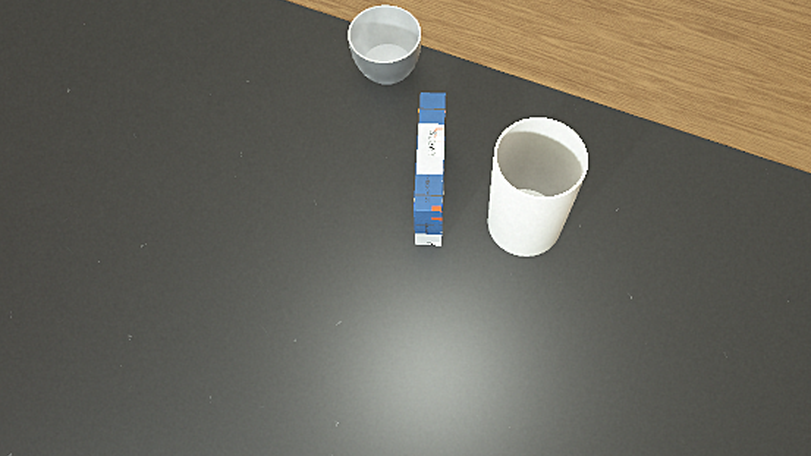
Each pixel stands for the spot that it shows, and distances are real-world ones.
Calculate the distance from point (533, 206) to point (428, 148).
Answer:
Approximately 0.13 meters.
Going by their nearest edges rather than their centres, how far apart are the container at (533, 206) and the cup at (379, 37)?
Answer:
Approximately 0.17 meters.
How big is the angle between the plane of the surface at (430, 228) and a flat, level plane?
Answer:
Approximately 90°.
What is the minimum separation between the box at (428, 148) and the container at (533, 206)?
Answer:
Approximately 0.05 meters.
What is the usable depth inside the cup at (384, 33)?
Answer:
Approximately 0.05 meters.
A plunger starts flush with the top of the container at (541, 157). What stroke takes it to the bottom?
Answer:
Approximately 0.13 meters.
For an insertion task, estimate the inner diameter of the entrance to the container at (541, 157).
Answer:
Approximately 0.08 meters.
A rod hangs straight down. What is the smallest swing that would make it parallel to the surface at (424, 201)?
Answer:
Approximately 90°.
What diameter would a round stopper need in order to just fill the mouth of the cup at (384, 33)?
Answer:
Approximately 0.08 meters.
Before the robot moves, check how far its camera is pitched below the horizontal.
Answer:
Approximately 66°.
